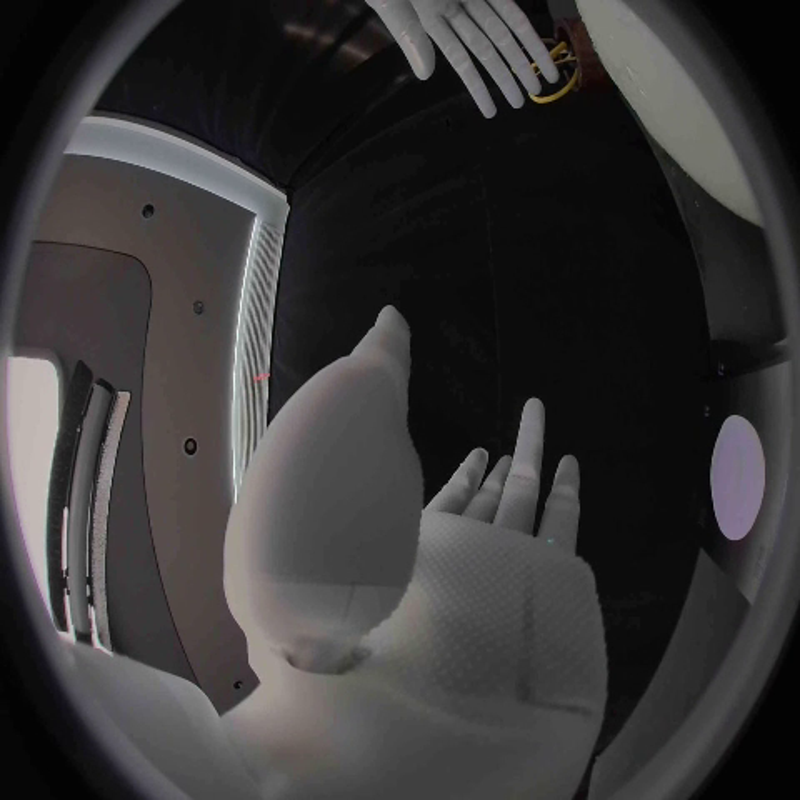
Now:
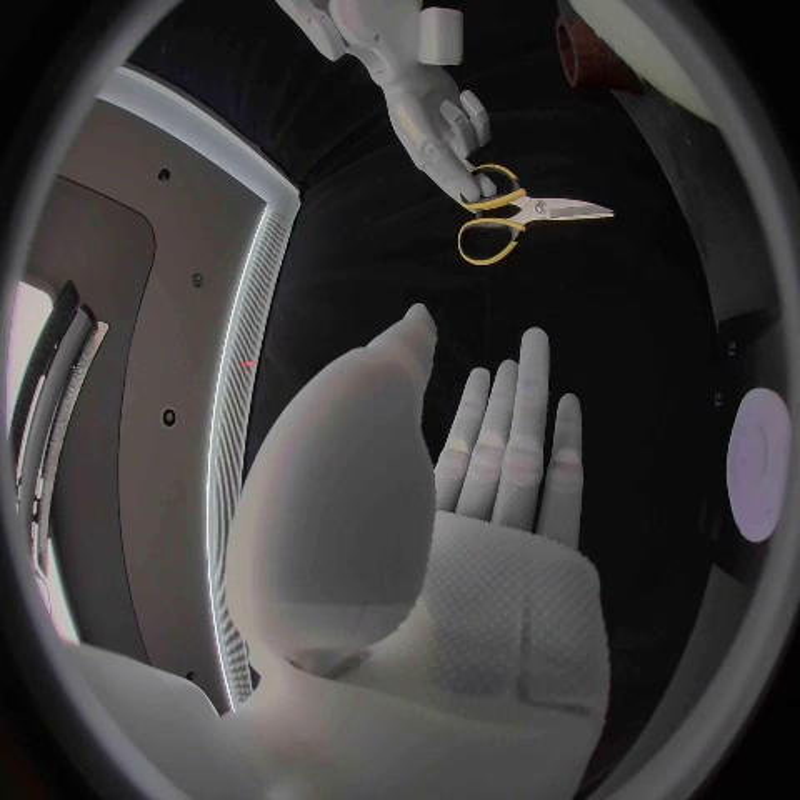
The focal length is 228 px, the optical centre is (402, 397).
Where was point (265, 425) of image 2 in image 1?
hidden
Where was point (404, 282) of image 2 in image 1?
[407, 281]
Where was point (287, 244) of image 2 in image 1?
[281, 252]
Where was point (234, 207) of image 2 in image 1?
[223, 226]
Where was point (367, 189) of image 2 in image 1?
[357, 185]
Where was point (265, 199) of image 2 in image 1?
[254, 210]
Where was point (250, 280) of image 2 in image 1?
[250, 295]
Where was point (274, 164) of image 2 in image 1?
[257, 174]
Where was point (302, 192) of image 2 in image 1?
[290, 196]
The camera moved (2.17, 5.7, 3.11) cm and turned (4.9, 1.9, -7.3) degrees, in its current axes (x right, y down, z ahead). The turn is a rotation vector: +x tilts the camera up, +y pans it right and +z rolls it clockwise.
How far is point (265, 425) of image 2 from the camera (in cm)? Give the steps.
Match in image 1: hidden, so can't triangulate
Estimated depth ≈ 105.3 cm
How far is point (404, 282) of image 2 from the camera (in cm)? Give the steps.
Match in image 1: (407, 281)
Lens distortion: too large to triangulate
Estimated depth ≈ 68.2 cm
